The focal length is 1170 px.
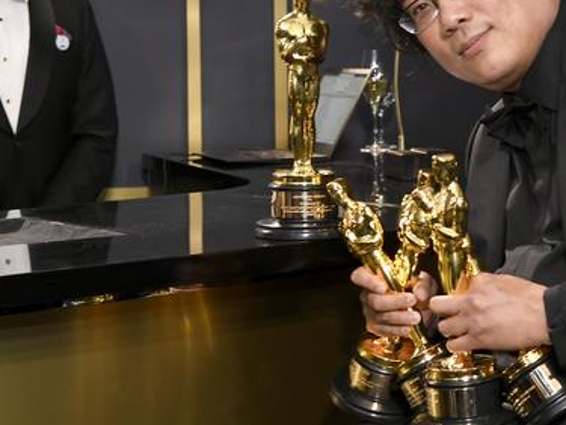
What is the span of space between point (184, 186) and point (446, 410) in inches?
96.1

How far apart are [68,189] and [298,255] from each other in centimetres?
199

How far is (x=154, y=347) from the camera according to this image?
2084 millimetres

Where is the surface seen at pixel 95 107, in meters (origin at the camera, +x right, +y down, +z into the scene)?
(-0.65, -0.36, 4.02)

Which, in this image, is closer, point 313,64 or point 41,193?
point 313,64

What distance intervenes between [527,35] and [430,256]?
1.89 ft

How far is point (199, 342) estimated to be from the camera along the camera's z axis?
2.13 m

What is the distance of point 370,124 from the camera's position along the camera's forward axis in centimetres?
471

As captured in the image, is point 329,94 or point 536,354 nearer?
point 536,354

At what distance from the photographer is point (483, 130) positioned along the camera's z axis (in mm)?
2053

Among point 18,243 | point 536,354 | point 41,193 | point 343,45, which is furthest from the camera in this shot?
point 343,45

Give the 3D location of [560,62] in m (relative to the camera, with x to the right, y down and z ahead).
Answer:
(0.45, -0.24, 1.86)

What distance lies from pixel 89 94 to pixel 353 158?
1140 millimetres

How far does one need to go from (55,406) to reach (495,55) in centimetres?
94

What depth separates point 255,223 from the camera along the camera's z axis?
228 centimetres

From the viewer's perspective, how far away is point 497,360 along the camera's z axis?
181 cm

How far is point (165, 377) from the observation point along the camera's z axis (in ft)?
6.90

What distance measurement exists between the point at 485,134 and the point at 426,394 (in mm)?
512

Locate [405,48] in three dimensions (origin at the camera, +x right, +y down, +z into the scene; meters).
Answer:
(0.23, -0.31, 2.17)

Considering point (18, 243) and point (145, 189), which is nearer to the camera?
point (18, 243)

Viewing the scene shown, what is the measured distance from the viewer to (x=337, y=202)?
196 centimetres

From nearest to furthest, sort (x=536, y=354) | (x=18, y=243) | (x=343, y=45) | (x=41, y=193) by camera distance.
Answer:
(x=536, y=354) → (x=18, y=243) → (x=41, y=193) → (x=343, y=45)

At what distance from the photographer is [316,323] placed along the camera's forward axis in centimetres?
229
